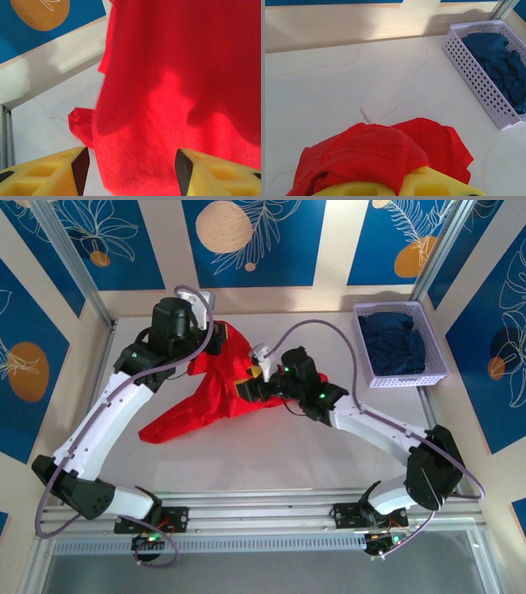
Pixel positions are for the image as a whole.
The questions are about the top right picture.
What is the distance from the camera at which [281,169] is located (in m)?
0.408

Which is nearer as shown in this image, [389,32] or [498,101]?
[498,101]

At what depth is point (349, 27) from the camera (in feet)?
1.885

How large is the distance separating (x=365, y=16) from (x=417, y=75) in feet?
0.681

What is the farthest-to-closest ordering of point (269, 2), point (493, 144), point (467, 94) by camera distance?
1. point (467, 94)
2. point (493, 144)
3. point (269, 2)

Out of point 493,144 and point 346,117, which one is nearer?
point 346,117

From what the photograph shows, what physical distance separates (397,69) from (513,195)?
1.343 feet

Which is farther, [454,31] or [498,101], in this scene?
[454,31]

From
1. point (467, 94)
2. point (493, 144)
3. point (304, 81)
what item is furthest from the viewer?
point (467, 94)

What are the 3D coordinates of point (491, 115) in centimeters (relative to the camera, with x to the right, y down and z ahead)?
(26.0, 4.7, 61.3)

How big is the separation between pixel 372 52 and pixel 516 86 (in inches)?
17.06

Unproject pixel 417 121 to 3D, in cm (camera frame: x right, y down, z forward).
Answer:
(5.2, 5.4, 52.2)

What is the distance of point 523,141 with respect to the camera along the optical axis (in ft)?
1.995

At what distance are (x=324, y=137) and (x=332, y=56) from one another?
22.0 centimetres

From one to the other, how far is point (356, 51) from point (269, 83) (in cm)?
22.9

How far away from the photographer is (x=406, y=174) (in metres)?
0.077

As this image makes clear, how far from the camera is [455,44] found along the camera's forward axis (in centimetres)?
65.7

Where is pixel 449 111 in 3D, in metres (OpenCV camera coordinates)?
(0.140, 0.035, 0.590)

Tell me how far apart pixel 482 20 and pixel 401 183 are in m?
0.848

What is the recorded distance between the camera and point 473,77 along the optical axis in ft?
2.067

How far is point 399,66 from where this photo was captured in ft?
2.046

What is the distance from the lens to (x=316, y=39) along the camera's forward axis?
0.560 m

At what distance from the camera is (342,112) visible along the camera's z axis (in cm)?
50.2
